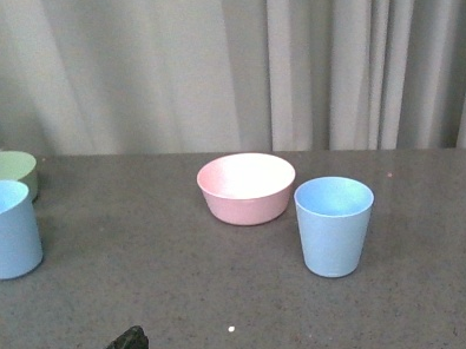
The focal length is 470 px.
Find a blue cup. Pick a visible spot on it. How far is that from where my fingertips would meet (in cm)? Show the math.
Where the fingertips would meet: at (338, 337), depth ≈ 10.0 cm
Blue cup: at (334, 226), depth ≈ 43.2 cm
Ahead = object depth - fingertip depth = 43.2 - 10.0 = 33.2 cm
Right of the fingertips ≈ 2.3 cm
Down from the fingertips ≈ -2.7 cm
Total distance = sqrt(ahead^2 + right^2 + down^2) = sqrt(33.2^2 + 2.3^2 + (-2.7)^2) = 33.4 cm
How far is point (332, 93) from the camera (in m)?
0.693
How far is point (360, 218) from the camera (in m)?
0.436
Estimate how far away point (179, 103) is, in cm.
69.6
